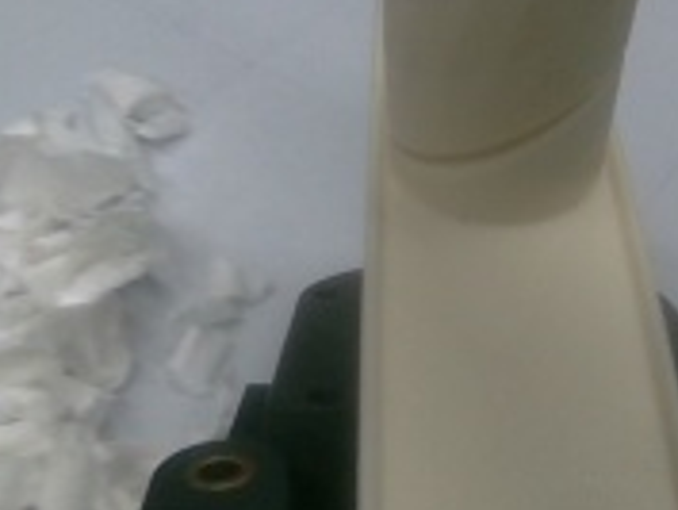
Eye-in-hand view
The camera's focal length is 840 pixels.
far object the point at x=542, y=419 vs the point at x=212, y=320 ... the point at x=212, y=320
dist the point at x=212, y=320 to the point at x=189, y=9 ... 12.5 centimetres
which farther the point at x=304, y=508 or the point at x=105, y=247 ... the point at x=105, y=247
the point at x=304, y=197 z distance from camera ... 21.5 centimetres
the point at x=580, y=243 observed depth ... 9.3 centimetres
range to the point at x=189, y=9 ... 27.2 centimetres
